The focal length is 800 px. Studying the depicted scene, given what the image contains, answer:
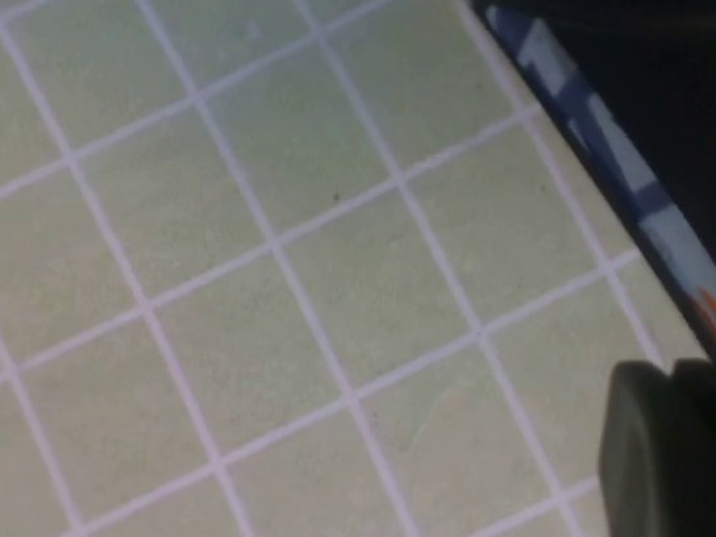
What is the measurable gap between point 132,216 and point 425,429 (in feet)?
0.34

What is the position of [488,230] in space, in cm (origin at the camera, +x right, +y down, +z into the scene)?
(3.8, -1.1, 22.9)

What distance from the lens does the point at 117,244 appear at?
0.760ft

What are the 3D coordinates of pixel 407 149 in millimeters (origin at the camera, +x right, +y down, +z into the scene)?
(14, -35, 232)

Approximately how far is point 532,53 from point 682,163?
0.175ft

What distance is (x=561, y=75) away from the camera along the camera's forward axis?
226mm

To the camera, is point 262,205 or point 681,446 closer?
point 681,446

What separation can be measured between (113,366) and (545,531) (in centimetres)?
13.0

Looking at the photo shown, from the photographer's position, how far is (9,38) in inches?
9.38

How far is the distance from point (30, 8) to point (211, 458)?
0.466ft

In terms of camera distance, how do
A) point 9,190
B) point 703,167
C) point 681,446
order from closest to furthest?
point 681,446 < point 703,167 < point 9,190

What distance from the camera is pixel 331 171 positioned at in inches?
9.10

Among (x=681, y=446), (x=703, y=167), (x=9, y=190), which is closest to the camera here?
(x=681, y=446)

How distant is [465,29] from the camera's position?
0.24 m

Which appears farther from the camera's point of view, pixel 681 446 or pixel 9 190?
pixel 9 190

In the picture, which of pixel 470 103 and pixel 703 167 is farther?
pixel 470 103

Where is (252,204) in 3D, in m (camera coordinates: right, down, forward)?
(-0.031, -0.018, 0.231)

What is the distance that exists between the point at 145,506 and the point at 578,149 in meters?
0.16

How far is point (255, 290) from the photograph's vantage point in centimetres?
22.9

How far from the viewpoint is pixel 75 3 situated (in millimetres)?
239

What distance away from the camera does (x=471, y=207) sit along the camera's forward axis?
230mm

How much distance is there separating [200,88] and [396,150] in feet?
0.20

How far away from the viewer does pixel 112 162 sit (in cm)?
23.3
